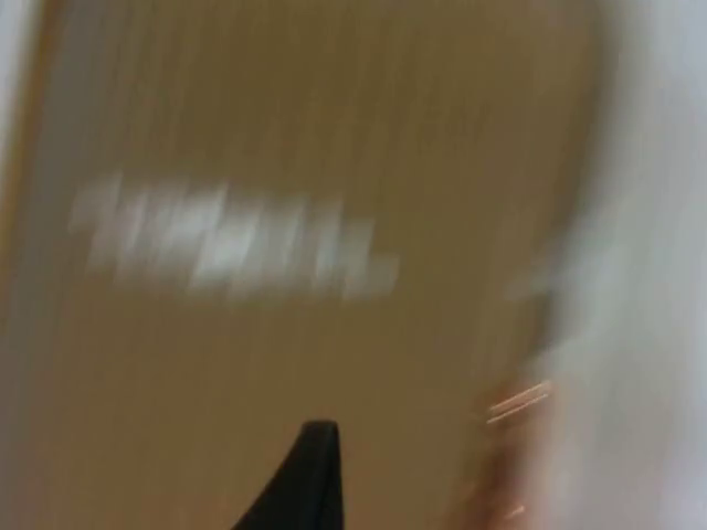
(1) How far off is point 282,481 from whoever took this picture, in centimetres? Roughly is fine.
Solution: I'd say 12 cm.
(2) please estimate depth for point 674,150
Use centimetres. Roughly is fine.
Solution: Around 30 cm.
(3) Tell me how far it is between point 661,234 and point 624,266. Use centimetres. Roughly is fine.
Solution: Looks like 2 cm.
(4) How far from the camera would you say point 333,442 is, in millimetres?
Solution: It's roughly 137 mm from the lens.
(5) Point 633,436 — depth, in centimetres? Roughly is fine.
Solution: Somewhere near 30 cm.
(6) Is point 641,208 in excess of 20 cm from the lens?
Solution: Yes.
